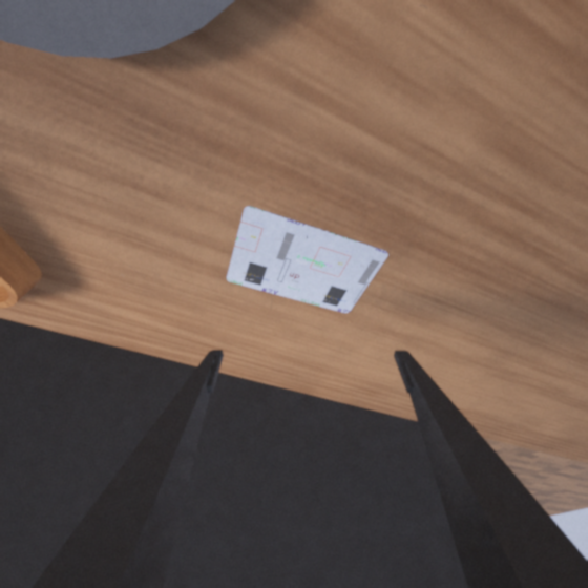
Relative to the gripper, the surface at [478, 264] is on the right.
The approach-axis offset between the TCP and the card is 6 cm.
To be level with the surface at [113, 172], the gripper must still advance 5 cm.
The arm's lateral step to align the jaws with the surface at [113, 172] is 9 cm to the left.
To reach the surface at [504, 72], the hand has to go right.
